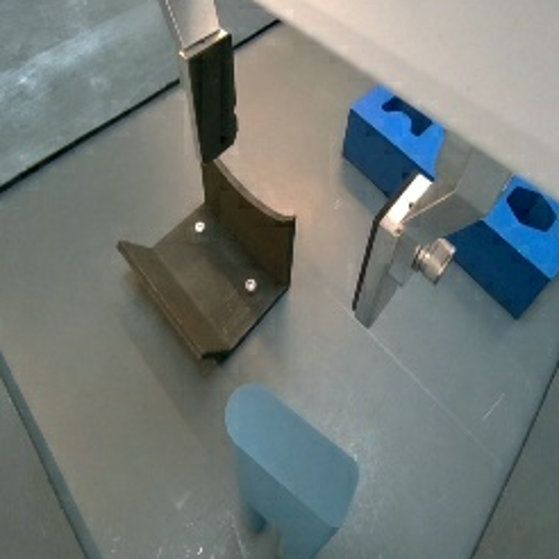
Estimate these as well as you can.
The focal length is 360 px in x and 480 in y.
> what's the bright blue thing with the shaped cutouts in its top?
it's a blue block with shaped holes in it, maybe some kind of holder.
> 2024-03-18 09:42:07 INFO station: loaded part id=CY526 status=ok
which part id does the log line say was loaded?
CY526
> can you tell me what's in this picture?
a robot gripper is over a grey surface with a dark cradle-like bracket held on by two screws, a bright blue block with holes, and a rounded grey-blue piece.
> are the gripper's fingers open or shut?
open
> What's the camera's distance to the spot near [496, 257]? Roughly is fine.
Around 13 inches
